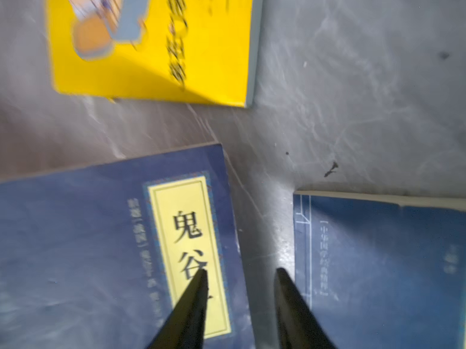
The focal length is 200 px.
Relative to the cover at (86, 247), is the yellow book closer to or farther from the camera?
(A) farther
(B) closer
A
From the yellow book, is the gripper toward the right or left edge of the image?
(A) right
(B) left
A
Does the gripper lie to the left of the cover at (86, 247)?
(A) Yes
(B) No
B
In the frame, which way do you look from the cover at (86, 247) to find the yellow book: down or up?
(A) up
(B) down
A
